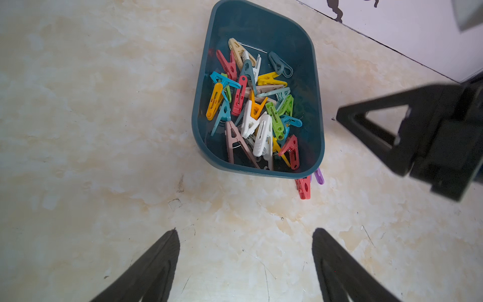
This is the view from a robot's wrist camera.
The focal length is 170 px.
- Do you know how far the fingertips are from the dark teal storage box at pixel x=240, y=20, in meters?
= 0.299
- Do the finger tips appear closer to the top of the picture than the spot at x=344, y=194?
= No.
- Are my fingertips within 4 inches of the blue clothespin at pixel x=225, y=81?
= No.
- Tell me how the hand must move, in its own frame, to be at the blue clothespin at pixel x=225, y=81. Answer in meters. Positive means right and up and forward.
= [-0.024, 0.057, 0.192]
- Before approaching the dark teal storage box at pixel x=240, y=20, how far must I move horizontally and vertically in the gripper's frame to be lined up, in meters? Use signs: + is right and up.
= [-0.003, 0.135]
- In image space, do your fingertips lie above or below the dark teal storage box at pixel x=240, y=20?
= Below.
